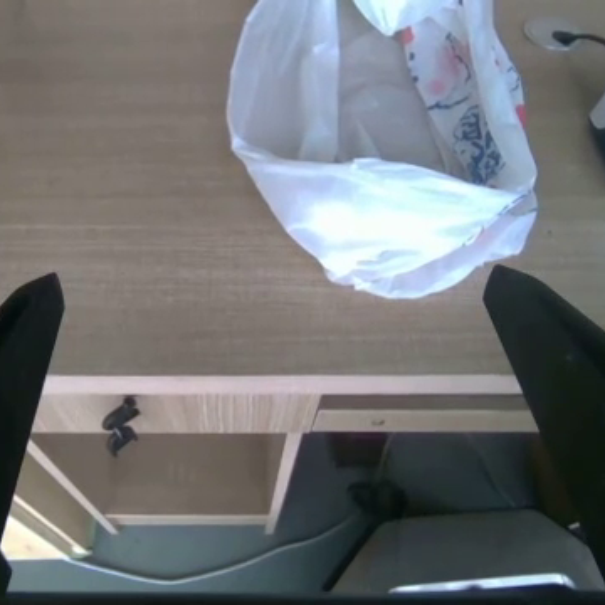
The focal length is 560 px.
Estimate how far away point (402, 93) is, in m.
0.504
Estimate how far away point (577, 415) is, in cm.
9.7
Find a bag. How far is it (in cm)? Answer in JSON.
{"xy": [378, 115], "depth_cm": 49.0}
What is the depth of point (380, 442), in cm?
105.8
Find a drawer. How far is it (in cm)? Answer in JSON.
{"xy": [69, 412], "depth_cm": 43.6}
